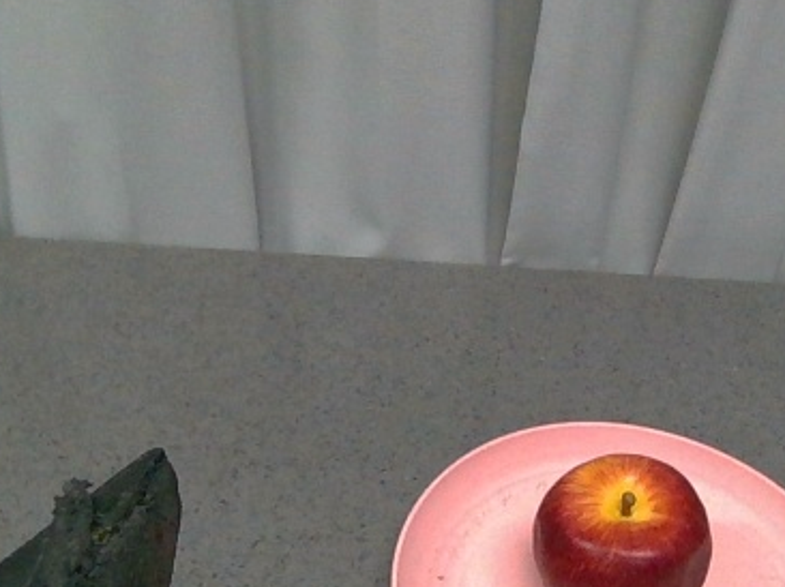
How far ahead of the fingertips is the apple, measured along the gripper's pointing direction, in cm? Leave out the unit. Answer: 19.8
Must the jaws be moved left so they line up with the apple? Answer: no
